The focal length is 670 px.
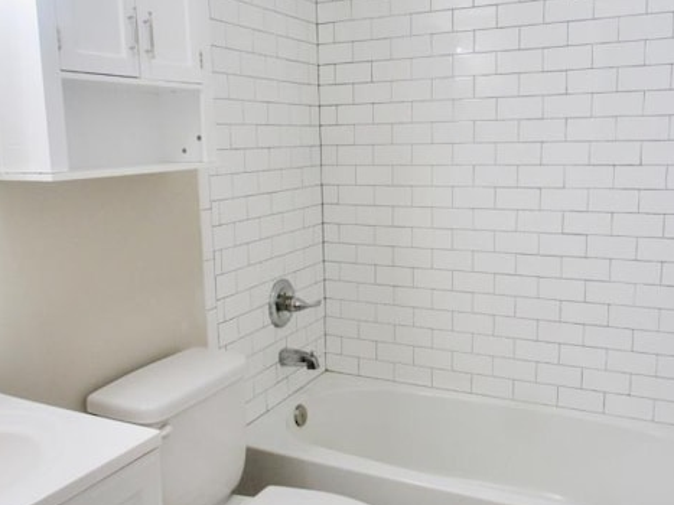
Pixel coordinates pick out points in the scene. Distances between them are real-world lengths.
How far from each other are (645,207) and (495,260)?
1.91 feet

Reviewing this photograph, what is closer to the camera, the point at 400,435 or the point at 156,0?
the point at 156,0

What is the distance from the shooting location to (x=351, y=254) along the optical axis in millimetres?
3001

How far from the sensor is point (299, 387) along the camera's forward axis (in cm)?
290

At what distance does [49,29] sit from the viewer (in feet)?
4.70

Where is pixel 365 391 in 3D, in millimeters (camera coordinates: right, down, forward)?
(126, 611, 2946)

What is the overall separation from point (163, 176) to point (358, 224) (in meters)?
1.10

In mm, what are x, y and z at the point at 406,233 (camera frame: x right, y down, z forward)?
(295, -83, 2869)

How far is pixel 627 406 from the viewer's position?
260 cm

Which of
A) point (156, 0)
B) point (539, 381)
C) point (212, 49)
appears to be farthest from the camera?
point (539, 381)

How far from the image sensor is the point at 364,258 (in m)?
2.98

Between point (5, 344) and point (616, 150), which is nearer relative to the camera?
point (5, 344)

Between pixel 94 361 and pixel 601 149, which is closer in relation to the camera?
pixel 94 361

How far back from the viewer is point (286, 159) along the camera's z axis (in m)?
2.73

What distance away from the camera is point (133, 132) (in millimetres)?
1914

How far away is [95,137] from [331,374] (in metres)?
1.68

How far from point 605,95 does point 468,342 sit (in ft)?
3.62

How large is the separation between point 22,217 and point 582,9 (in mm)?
2021

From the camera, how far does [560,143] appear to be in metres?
2.54

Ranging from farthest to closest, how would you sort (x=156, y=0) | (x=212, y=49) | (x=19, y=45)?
1. (x=212, y=49)
2. (x=156, y=0)
3. (x=19, y=45)

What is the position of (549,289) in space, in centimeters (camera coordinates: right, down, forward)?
(83, 14, 265)

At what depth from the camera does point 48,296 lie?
1.72 m

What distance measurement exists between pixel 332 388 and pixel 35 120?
183 centimetres
